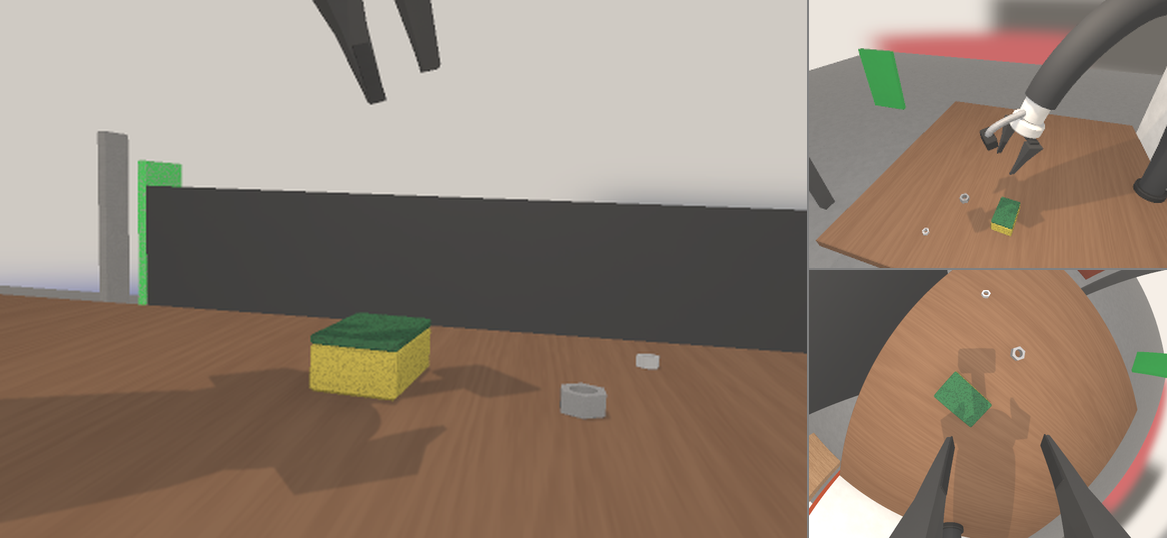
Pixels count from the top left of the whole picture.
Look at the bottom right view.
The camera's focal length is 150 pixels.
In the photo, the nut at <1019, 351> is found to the right of the gripper.
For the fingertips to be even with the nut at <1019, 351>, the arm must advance 22 cm.
